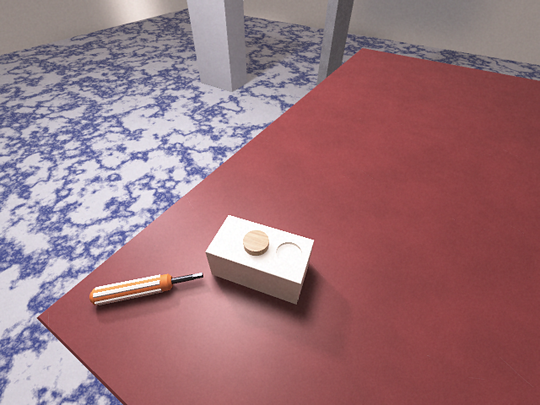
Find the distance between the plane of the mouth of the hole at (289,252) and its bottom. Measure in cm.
0.3
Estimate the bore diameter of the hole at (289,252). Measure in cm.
2.6
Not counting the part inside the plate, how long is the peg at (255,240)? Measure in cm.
0.8
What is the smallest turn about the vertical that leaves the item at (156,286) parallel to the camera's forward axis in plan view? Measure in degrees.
76
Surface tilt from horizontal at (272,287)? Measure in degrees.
90
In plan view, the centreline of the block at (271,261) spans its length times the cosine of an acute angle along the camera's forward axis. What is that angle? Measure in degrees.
71
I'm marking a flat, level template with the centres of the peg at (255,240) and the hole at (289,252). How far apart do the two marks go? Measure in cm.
3.4
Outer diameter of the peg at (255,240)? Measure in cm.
2.6
